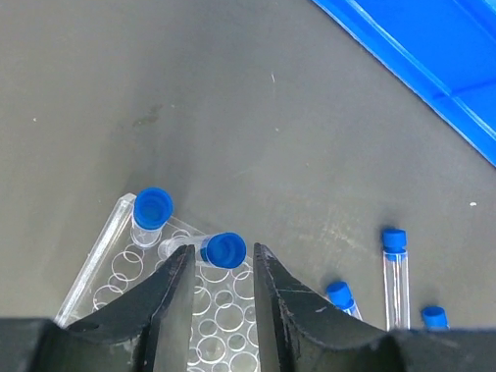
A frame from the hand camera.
Operator: Knock the blue-capped test tube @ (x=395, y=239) into the blue cap @ (x=225, y=249): which way does the blue cap @ (x=225, y=249) go on camera, left or right?
Robot: left
Operator: In a depth image where larger numbers mean farther from the camera, which would have the larger value, the blue-capped test tube or the blue cap @ (x=225, y=249)?
Robot: the blue-capped test tube
Operator: Would the camera flash's light be stronger by the time it reached the blue-capped test tube than at the blue cap @ (x=225, y=249)?
Robot: no
Operator: If this photo were mirrored horizontally, on which side of the gripper would the blue-capped test tube appear, left or right?
Robot: left
